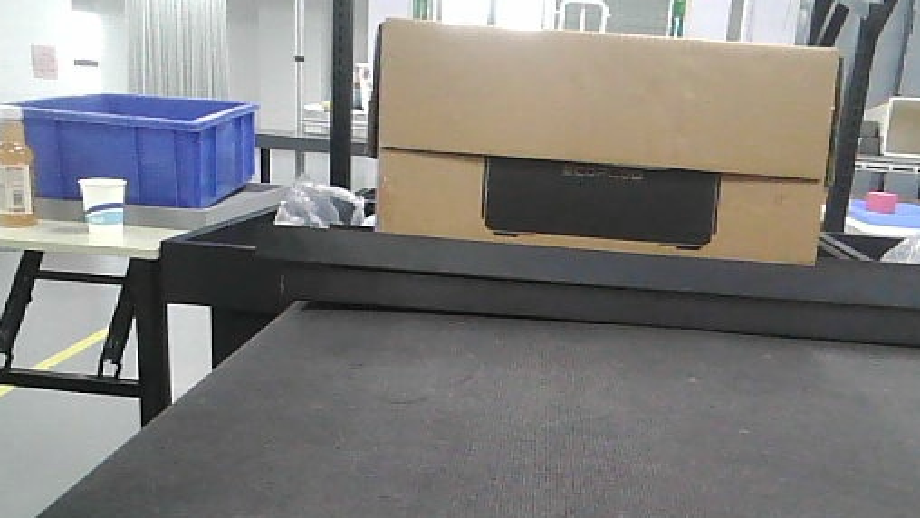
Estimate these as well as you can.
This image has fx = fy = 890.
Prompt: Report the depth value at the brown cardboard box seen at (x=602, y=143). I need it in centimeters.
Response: 89.0 cm or so.

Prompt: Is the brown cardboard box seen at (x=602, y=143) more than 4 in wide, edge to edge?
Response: Yes.

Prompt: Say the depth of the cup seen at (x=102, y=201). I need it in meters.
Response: Close to 1.277 m.

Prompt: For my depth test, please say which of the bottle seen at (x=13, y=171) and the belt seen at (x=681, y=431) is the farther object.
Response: The bottle is more distant.

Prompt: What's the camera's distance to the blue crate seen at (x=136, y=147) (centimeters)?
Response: Roughly 131.9 cm.

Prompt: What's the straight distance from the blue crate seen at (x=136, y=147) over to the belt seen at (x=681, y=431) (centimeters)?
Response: Somewhere around 101.4 cm.

